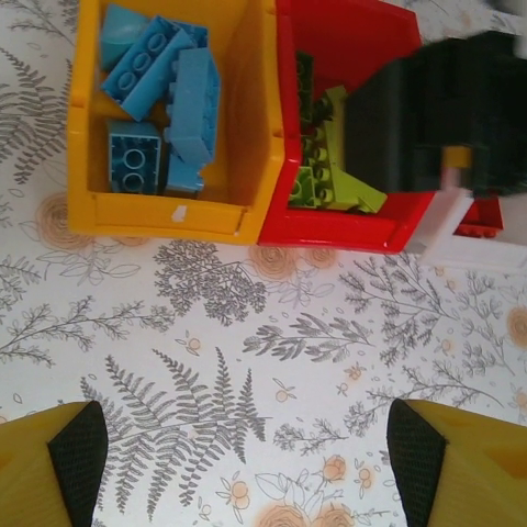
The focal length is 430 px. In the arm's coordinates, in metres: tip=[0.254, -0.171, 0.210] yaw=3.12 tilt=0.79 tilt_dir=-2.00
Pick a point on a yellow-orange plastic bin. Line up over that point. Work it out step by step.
Yellow-orange plastic bin: at (228, 213)
Where the gripper would land: (132, 393)
Error right in the picture: about 0.050 m
Error up in the picture: about 0.110 m
Picture right, in the arm's axes = (cos(yaw), sin(yaw)) = (cos(3.12), sin(3.12)) = (-1.000, 0.022)
Picture up, in the arm's axes = (-sin(yaw), cos(yaw)) = (-0.022, -1.000)
Move = error right * picture right + error up * picture up = 0.050 * (-1.000, 0.022) + 0.110 * (-0.022, -1.000) = (-0.052, -0.109) m
New position = tip + move = (0.254, -0.171) + (-0.052, -0.109) = (0.202, -0.280) m
Length of the move = sqrt((-0.052)^2 + (-0.109)^2) = 0.121 m
Already lined up (within 0.02 m)? 0.121 >= 0.02, so no
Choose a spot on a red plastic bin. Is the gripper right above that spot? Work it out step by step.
Red plastic bin: at (350, 37)
Where the gripper would land: (132, 393)
Error right in the picture: about 0.147 m
Error up in the picture: about 0.267 m
Picture right, in the arm's axes = (cos(yaw), sin(yaw)) = (cos(3.12), sin(3.12)) = (-1.000, 0.022)
Picture up, in the arm's axes = (-sin(yaw), cos(yaw)) = (-0.022, -1.000)
Move = error right * picture right + error up * picture up = 0.147 * (-1.000, 0.022) + 0.267 * (-0.022, -1.000) = (-0.153, -0.264) m
New position = tip + move = (0.254, -0.171) + (-0.153, -0.264) = (0.101, -0.435) m
Length of the move = sqrt((-0.153)^2 + (-0.264)^2) = 0.305 m
Lined up (within 0.02 m)? 0.305 >= 0.02, so no
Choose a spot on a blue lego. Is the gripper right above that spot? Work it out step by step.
Blue lego: at (141, 76)
Where the gripper would land: (132, 393)
Error right in the picture: about -0.009 m (as if seen from straight overhead; perspective puts the point's pixel right of the landing spot)
Error up in the picture: about 0.204 m
Picture right, in the arm's axes = (cos(yaw), sin(yaw)) = (cos(3.12), sin(3.12)) = (-1.000, 0.022)
Picture up, in the arm's axes = (-sin(yaw), cos(yaw)) = (-0.022, -1.000)
Move = error right * picture right + error up * picture up = -0.009 * (-1.000, 0.022) + 0.204 * (-0.022, -1.000) = (0.005, -0.204) m
New position = tip + move = (0.254, -0.171) + (0.005, -0.204) = (0.259, -0.375) m
Length of the move = sqrt(0.005^2 + (-0.204)^2) = 0.204 m
Lined up (within 0.02 m)? 0.204 >= 0.02, so no
